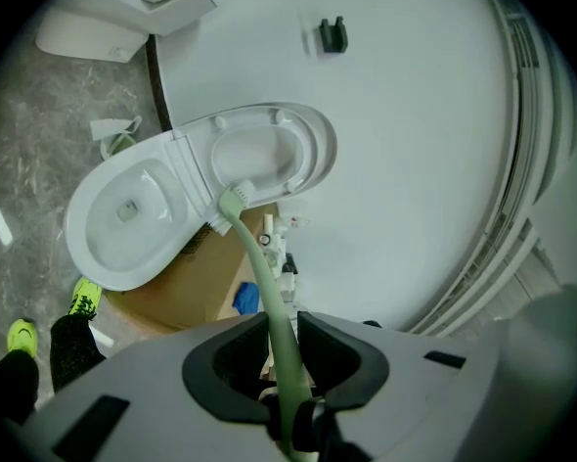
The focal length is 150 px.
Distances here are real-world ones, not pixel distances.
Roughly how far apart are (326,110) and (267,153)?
32.5cm

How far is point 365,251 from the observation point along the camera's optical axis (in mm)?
972

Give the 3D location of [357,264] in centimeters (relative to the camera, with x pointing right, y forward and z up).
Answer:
(52.6, 105.3, -25.3)

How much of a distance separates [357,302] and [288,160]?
4.953 ft

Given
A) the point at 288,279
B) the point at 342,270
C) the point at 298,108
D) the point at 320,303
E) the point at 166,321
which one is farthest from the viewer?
the point at 320,303

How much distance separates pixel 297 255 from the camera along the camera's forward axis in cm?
102.9

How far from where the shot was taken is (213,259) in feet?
1.51

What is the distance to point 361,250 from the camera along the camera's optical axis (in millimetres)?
968

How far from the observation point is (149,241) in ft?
1.50

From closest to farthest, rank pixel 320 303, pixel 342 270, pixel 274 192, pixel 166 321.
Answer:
pixel 166 321 → pixel 274 192 → pixel 342 270 → pixel 320 303

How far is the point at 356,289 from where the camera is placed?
1242 millimetres

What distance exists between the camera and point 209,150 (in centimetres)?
46.3

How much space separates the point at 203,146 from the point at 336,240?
0.86 meters

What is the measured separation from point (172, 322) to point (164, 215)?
0.44 metres

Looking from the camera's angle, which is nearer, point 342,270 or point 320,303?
point 342,270

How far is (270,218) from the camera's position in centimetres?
68.7

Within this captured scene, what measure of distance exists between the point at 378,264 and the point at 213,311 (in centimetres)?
115.5

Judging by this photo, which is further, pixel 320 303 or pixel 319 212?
pixel 320 303

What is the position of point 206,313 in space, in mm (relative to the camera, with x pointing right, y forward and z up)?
(-214, 323, -216)

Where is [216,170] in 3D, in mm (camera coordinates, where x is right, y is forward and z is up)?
(-272, 512, 233)

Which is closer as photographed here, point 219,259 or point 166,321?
point 166,321

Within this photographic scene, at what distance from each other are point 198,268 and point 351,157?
0.80 metres

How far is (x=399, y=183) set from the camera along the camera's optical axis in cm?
70.0
